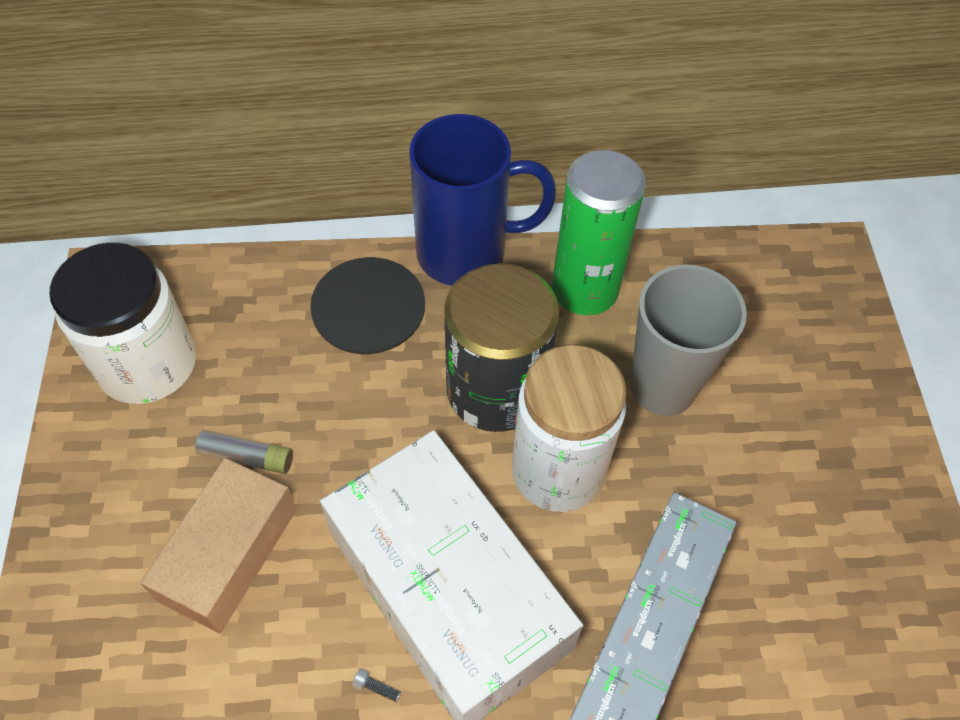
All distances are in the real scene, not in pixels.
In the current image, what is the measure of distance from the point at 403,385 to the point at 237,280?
0.539ft

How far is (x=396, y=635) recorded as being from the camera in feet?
1.99

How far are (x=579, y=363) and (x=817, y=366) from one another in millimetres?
244

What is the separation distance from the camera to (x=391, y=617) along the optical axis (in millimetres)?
581

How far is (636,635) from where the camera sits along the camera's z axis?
571 mm

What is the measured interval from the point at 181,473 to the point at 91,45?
141.5cm

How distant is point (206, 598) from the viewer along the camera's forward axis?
1.889ft

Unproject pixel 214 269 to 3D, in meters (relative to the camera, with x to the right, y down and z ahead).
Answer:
(-0.211, -0.072, 0.753)

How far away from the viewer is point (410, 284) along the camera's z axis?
0.74 meters

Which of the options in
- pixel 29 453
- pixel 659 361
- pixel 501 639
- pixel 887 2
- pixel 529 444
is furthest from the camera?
pixel 887 2

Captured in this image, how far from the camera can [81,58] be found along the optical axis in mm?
1771

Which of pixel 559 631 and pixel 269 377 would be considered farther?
pixel 269 377

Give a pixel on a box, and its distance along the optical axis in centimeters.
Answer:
(220, 545), 59.3 centimeters

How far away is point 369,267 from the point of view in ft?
2.46

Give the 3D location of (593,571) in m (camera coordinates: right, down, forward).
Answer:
(0.076, 0.141, 0.631)

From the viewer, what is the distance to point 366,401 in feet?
2.28

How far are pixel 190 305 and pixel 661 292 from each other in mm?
360

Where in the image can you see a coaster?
(367, 305)

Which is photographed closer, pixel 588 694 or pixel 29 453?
pixel 588 694
